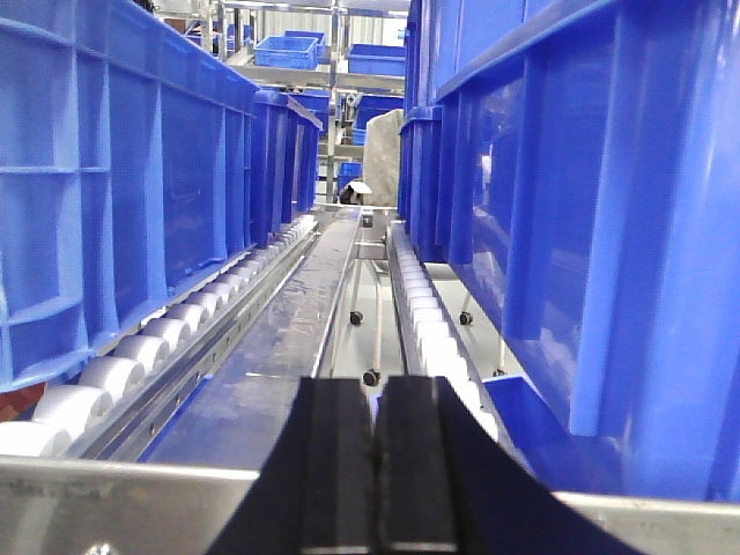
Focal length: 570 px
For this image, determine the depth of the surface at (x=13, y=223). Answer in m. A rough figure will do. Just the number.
0.22
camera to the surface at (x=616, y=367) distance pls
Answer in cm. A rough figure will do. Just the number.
19
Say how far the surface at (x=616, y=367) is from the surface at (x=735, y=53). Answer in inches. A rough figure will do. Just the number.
4
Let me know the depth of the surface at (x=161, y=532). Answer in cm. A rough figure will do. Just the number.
18
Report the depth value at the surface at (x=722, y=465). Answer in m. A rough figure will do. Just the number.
0.18
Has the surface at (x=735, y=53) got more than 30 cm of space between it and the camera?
no
